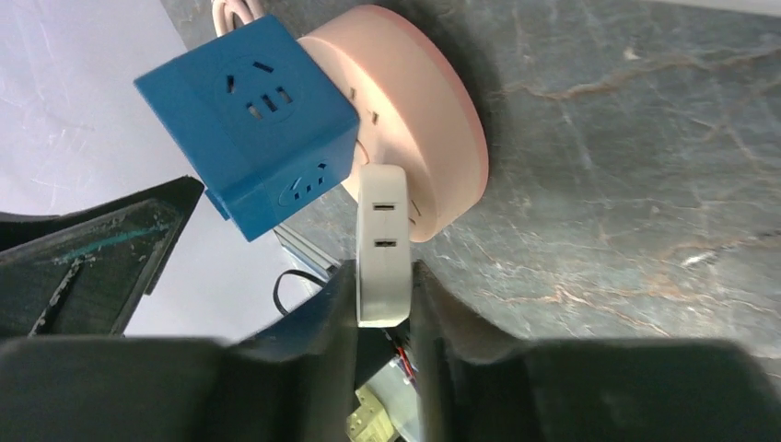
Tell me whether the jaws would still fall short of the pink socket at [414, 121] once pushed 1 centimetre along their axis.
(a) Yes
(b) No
a
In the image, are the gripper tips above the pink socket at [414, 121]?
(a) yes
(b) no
b
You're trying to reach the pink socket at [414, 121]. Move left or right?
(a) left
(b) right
b
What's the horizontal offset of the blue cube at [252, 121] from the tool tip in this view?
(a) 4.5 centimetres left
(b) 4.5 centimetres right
a
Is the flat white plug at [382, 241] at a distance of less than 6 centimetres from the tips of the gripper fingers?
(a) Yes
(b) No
a
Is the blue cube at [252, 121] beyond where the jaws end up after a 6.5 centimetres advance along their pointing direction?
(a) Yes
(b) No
b
